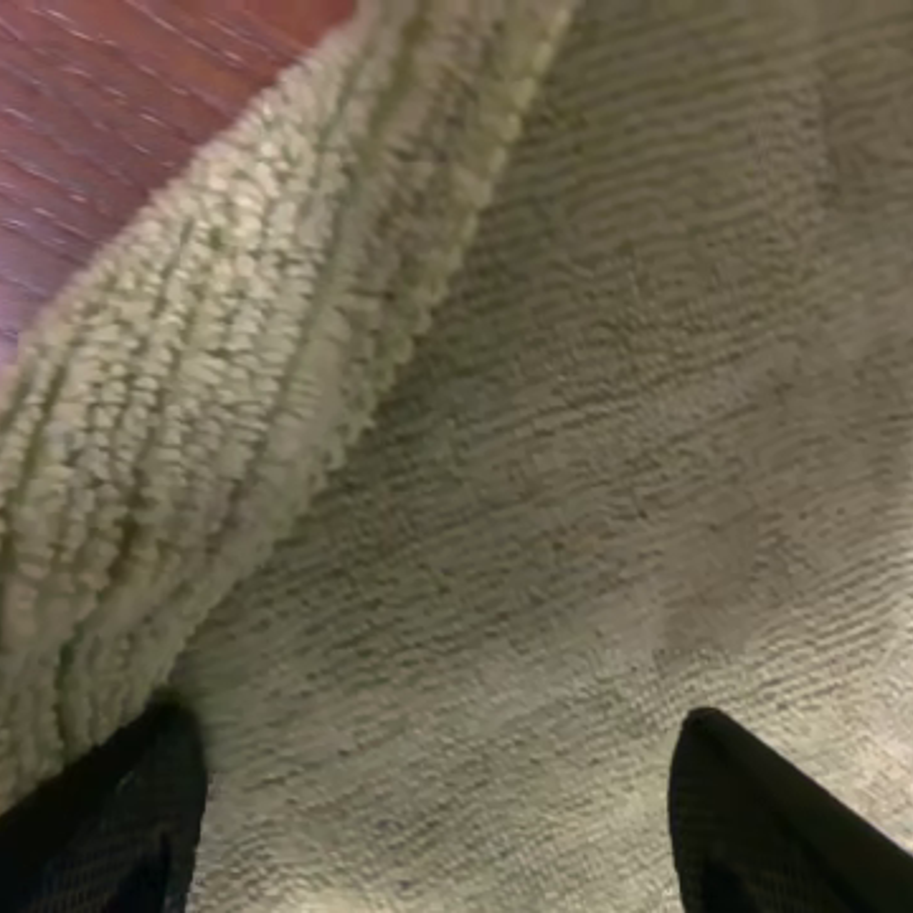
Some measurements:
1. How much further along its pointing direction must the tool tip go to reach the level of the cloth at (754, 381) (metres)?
Still 0.027 m.
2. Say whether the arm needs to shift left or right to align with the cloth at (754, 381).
Right, no doubt.
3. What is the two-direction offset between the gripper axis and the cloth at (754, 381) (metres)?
It's 0.042 m to the right and 0.035 m up.
